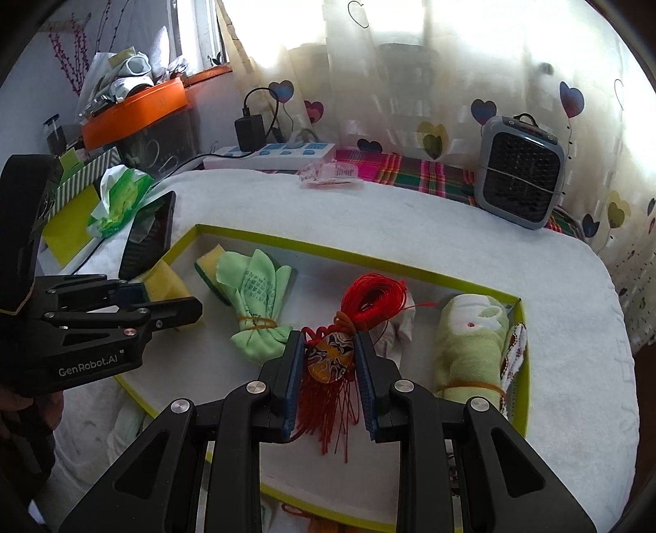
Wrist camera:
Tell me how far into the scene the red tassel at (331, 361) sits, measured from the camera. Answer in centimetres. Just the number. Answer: 11.8
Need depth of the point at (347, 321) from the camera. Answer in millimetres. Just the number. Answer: 127
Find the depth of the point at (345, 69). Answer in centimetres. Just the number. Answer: 30.1
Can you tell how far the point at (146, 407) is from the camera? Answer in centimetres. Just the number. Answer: 10.1
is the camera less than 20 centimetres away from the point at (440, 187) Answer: no
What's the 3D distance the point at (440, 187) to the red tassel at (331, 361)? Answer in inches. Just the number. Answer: 12.5
